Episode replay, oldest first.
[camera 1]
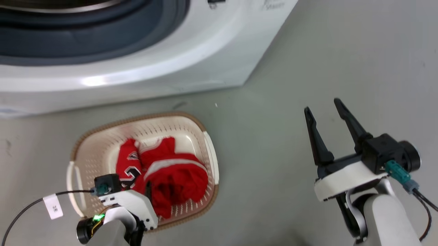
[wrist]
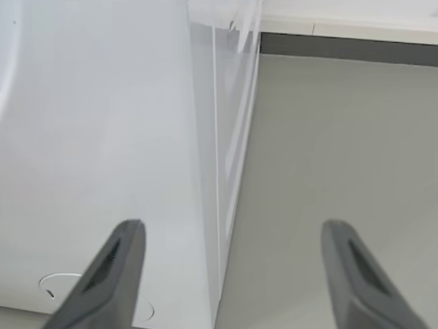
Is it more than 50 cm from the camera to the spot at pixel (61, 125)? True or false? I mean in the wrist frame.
false
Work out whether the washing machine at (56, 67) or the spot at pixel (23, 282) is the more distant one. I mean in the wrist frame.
spot at pixel (23, 282)
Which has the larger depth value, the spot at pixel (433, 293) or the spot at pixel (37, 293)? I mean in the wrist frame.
spot at pixel (433, 293)
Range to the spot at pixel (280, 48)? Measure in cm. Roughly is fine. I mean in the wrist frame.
90
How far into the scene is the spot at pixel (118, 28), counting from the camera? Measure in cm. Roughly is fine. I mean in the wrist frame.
21
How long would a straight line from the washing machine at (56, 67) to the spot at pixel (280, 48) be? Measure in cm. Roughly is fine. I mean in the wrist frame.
72
